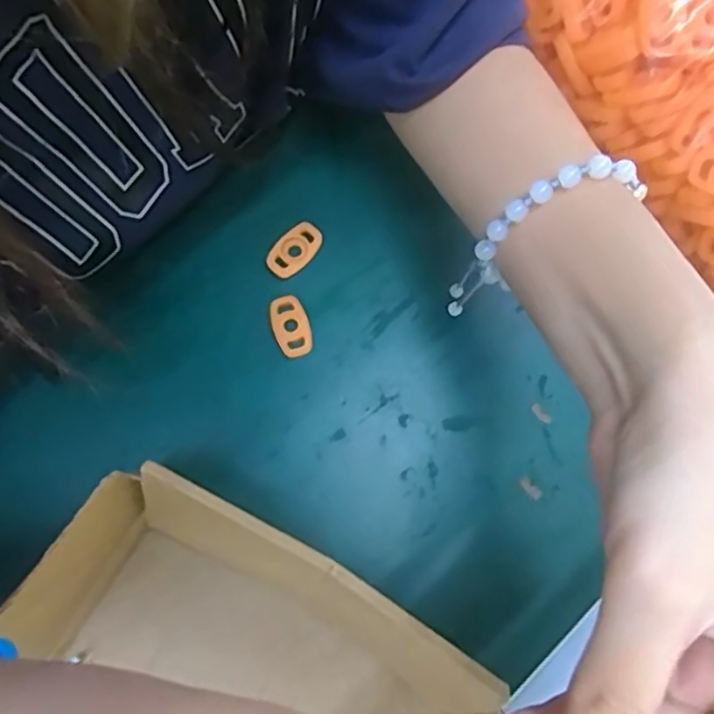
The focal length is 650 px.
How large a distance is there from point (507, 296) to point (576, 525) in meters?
0.122

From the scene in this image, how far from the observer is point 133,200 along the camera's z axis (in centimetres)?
31.6

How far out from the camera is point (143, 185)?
315 mm

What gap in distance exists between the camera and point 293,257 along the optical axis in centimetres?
34.4

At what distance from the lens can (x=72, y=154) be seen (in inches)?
10.97

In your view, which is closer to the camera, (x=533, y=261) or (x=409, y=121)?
(x=533, y=261)

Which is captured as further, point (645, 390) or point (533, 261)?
point (533, 261)

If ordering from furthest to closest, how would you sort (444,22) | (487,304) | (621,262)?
(487,304)
(444,22)
(621,262)

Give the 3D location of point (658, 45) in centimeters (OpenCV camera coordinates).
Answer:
(12.6, -13.0, 27.1)

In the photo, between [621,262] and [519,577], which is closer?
[621,262]

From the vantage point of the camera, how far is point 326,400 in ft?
1.087

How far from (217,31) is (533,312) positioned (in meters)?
0.166

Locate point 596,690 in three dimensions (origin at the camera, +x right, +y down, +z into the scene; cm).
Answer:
(5.3, 7.4, 14.4)

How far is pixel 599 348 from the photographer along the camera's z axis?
0.206 meters

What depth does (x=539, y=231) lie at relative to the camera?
9.14 inches

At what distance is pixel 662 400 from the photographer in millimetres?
171

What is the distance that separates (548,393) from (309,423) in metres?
0.124

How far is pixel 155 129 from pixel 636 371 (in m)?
0.228

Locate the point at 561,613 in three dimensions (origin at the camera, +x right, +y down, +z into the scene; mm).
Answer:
(99, 124, 312)

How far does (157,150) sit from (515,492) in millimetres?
241

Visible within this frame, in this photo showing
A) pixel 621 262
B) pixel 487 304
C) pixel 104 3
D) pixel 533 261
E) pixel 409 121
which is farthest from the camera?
pixel 487 304

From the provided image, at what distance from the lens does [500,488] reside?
0.329 metres
